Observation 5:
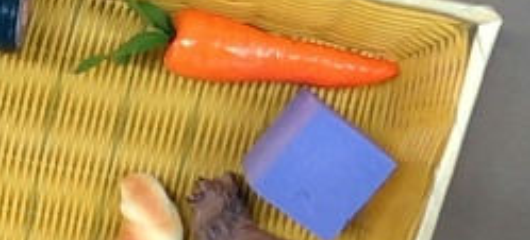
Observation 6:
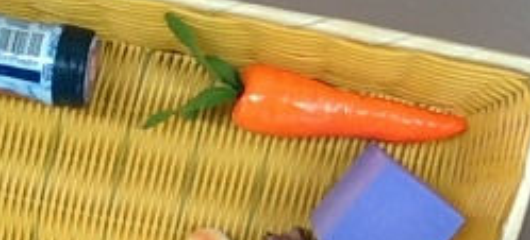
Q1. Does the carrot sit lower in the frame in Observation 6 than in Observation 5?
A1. yes

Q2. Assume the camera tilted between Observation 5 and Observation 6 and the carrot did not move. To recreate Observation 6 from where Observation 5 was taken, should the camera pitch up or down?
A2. up

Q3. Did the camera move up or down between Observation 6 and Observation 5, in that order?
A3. down

